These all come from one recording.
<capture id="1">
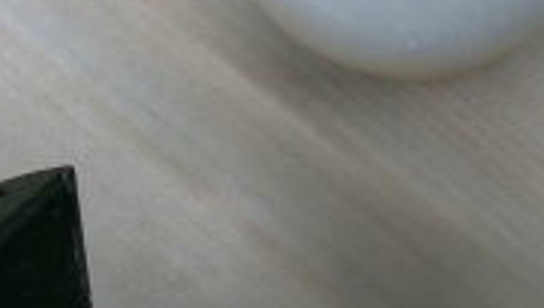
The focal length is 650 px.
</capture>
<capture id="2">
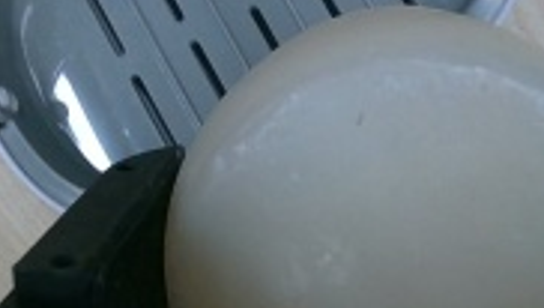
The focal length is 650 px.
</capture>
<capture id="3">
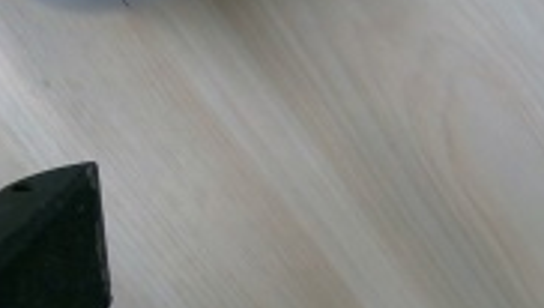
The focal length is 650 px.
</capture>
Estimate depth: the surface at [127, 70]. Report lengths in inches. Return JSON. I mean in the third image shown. {"value_in": 8.2}
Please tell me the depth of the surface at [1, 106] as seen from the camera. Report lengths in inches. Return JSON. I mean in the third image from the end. {"value_in": 5.8}
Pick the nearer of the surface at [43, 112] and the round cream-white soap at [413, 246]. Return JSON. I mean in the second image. {"value": "round cream-white soap at [413, 246]"}
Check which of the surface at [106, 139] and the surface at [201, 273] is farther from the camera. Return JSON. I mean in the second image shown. {"value": "surface at [106, 139]"}
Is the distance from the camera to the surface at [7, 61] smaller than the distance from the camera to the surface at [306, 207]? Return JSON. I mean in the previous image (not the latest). {"value": false}
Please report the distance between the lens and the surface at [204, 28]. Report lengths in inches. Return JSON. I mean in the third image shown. {"value_in": 8.1}
